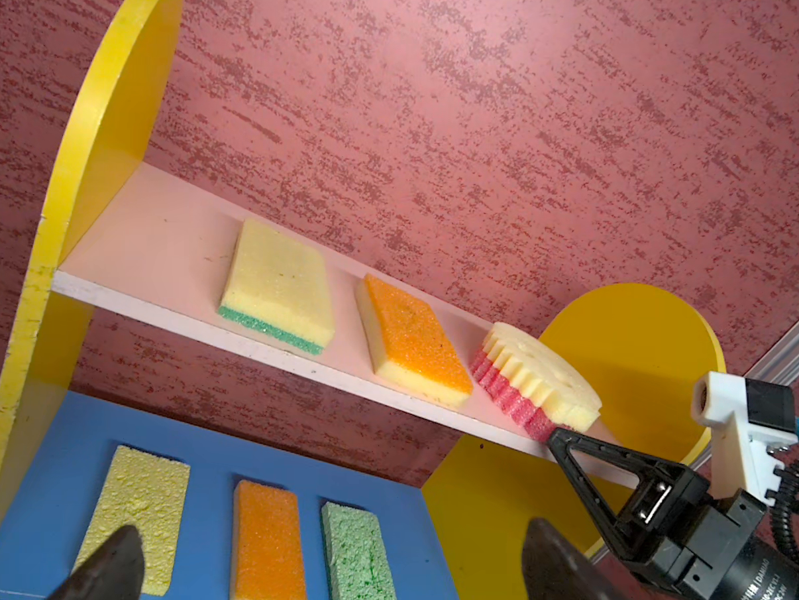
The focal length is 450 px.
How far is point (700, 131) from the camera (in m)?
0.508
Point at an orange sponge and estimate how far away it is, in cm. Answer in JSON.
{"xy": [268, 579], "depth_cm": 41.8}
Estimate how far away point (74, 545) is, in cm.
37.7
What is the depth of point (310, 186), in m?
0.493
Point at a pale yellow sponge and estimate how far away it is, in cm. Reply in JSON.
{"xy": [145, 484], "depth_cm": 43.4}
